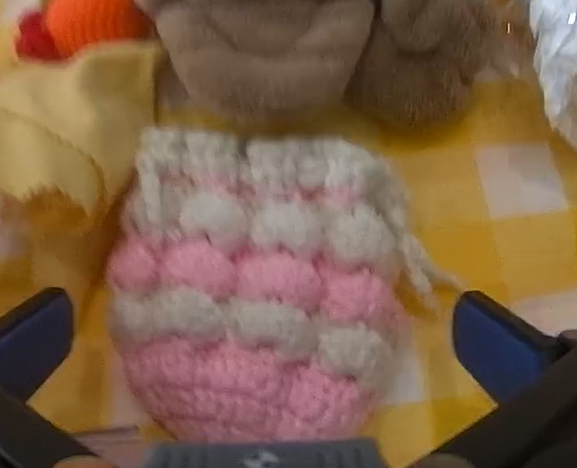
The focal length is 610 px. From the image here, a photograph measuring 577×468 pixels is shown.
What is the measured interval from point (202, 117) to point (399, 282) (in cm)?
8.4

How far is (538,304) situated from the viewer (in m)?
0.17

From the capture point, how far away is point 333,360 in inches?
5.43

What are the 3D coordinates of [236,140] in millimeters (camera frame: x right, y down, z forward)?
(-14, -24, 157)

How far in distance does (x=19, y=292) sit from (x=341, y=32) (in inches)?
4.85

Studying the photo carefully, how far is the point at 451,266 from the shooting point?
173 millimetres

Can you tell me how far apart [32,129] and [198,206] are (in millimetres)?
46

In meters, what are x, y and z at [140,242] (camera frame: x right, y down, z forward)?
(-0.037, 0.003, 0.152)

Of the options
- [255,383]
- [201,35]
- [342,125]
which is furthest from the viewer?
[342,125]

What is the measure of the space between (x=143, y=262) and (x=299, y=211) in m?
0.04

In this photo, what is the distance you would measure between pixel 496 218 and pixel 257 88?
8.3 cm

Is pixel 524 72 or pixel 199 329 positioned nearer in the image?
pixel 199 329

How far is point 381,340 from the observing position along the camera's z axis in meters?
0.14

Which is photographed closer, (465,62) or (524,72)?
(465,62)

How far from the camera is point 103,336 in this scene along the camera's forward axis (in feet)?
0.55

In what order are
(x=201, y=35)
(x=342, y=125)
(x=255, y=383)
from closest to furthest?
(x=255, y=383)
(x=201, y=35)
(x=342, y=125)

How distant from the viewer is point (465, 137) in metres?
0.19

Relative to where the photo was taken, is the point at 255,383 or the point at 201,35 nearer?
the point at 255,383

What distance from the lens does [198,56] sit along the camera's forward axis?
158 millimetres

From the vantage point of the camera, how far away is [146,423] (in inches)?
6.25

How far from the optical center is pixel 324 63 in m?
0.15

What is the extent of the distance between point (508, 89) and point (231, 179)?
0.11m

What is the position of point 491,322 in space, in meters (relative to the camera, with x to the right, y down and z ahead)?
(0.038, 0.017, 0.110)
